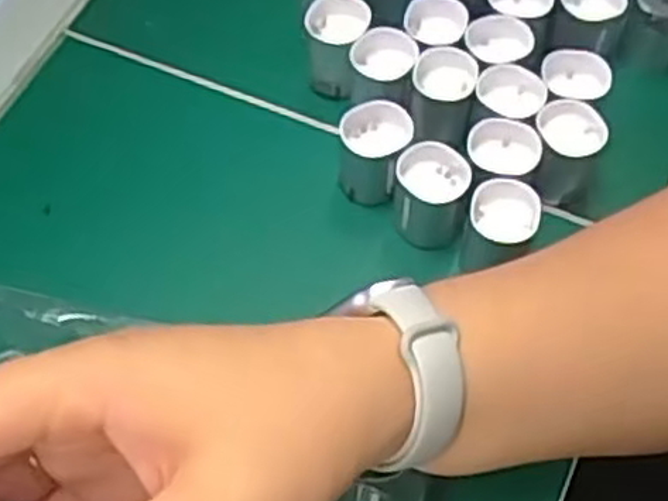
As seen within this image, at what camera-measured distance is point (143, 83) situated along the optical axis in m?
0.522

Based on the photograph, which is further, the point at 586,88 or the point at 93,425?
the point at 586,88

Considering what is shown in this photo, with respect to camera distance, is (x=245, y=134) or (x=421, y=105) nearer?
(x=421, y=105)

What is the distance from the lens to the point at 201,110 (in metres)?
0.532

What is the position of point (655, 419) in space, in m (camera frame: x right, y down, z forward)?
(0.115, 0.061, 0.321)

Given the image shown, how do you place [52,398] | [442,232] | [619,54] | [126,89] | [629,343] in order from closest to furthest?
[52,398]
[629,343]
[442,232]
[619,54]
[126,89]

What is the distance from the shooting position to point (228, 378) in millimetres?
245

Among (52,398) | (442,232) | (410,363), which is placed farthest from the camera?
(442,232)

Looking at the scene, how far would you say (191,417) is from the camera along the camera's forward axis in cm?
23.6

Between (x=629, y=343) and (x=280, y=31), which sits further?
(x=280, y=31)

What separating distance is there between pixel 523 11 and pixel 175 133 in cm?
21.0

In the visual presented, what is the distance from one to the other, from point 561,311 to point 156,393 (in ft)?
0.435

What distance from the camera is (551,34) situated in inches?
16.79

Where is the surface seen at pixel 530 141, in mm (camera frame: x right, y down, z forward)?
(85, -46, 399)

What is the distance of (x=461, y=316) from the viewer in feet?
0.929

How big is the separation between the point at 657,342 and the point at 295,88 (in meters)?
0.251

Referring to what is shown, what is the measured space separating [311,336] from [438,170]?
150 mm

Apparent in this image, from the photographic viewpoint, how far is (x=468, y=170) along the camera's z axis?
0.386m

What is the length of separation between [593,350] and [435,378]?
0.060 meters

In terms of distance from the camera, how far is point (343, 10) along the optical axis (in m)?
0.437

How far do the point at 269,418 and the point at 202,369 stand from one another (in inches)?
0.88

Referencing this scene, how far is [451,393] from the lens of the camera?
270mm

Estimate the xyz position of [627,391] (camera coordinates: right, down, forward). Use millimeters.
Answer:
(101, 48, 308)
